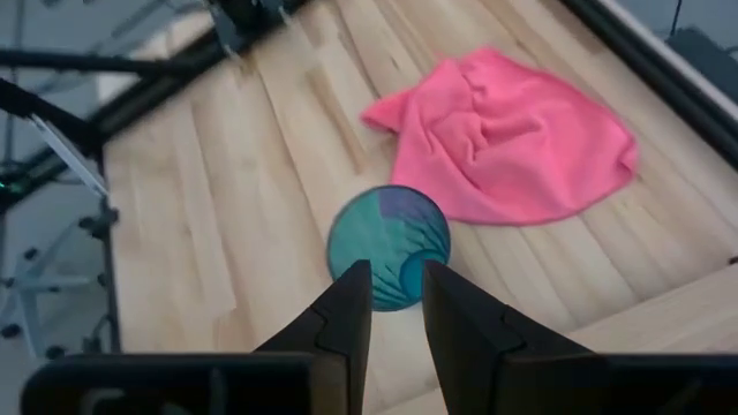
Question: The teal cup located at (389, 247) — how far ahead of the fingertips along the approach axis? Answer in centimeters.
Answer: The teal cup located at (389, 247) is 14.3 centimeters ahead.

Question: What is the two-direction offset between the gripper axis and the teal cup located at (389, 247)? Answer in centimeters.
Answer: The alignment correction needed for the teal cup located at (389, 247) in gripper coordinates is 0.6 centimeters right and 6.1 centimeters down.

